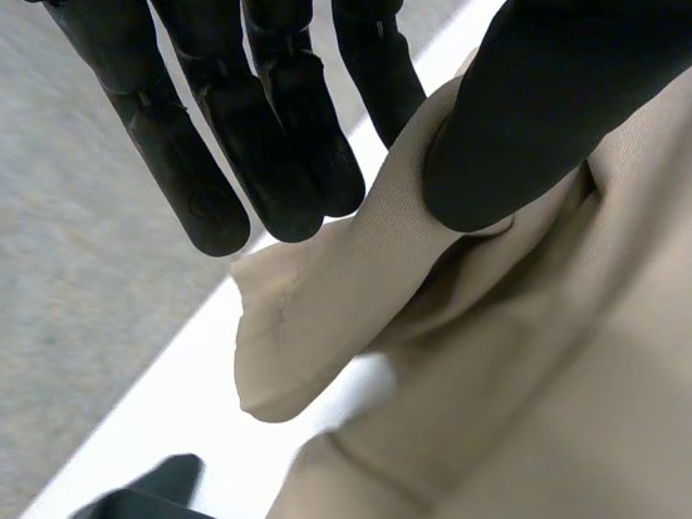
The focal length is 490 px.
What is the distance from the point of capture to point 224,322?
1.685ft

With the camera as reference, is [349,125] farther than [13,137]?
Yes

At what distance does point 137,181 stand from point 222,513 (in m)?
0.396

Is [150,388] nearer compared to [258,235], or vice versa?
[150,388]

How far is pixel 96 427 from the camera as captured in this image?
542 mm

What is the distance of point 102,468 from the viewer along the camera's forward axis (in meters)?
0.459

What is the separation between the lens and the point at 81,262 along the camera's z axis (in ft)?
1.745

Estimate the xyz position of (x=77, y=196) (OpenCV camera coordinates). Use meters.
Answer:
(-0.289, -0.068, 0.528)

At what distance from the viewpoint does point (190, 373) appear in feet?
1.562

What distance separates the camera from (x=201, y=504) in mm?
309

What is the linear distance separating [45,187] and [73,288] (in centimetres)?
10.9

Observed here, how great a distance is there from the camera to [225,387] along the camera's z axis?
1.329 feet

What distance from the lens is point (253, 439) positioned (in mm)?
326

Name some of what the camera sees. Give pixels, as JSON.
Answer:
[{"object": "tan cloth", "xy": [324, 305]}]

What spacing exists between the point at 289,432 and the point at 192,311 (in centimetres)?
33.2

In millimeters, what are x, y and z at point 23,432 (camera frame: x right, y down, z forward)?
(-331, 178, 508)

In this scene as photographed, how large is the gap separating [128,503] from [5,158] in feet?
1.280

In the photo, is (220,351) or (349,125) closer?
(220,351)
